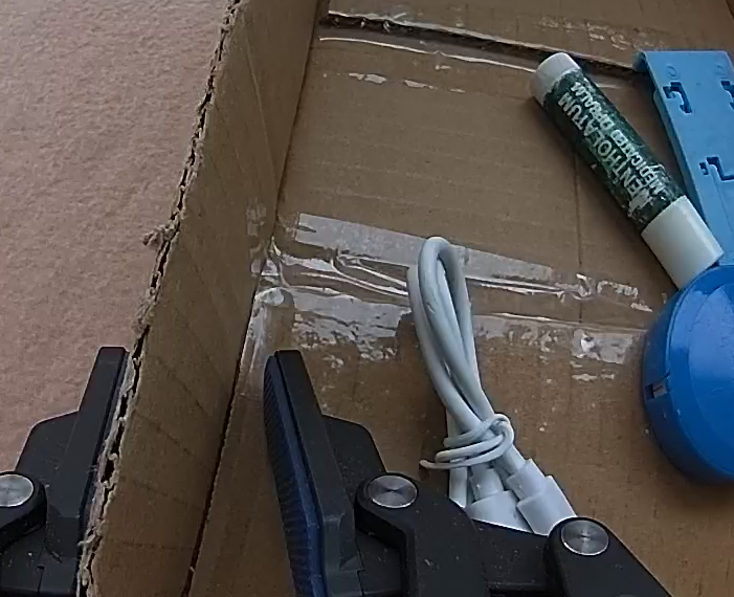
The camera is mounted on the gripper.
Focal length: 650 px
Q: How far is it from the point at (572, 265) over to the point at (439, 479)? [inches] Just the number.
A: 2.4
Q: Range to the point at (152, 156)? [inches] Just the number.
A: 6.3
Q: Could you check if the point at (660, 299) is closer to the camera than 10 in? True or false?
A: true
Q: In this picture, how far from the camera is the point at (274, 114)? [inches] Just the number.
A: 5.4
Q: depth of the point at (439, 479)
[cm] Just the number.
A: 13.2
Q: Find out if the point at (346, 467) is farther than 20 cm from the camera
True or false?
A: false
